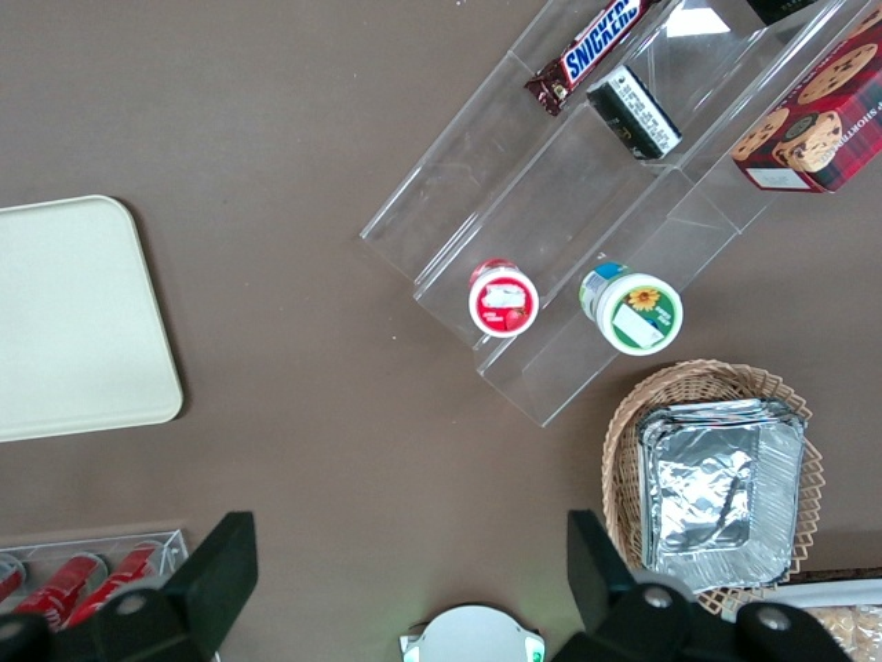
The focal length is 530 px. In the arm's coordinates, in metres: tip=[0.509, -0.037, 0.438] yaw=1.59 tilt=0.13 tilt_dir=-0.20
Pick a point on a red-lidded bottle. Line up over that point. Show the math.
Red-lidded bottle: at (503, 298)
Spot straight below the gripper: (450, 280)
Offset right in the image ≈ 0.046 m
Offset up in the image ≈ 0.011 m (measured parallel to the ground, though from here the point appears below the landing spot)
Image right, in the arm's axes = (cos(yaw), sin(yaw)) = (cos(1.59), sin(1.59)) = (-0.019, 1.000)
Image up, in the arm's axes = (-sin(yaw), cos(yaw)) = (-1.000, -0.019)
Move = offset right × image right + offset up × image up = 0.046 × (-0.019, 1.000) + 0.011 × (-1.000, -0.019) = (-0.012, 0.046) m
Target = tip + move = (0.509, -0.037) + (-0.012, 0.046) = (0.497, 0.009) m
Length of the move = √((-0.012)² + 0.046²) = 0.048 m
Lined up to begin with (within 0.02 m)? 0.048 ≥ 0.02, so no
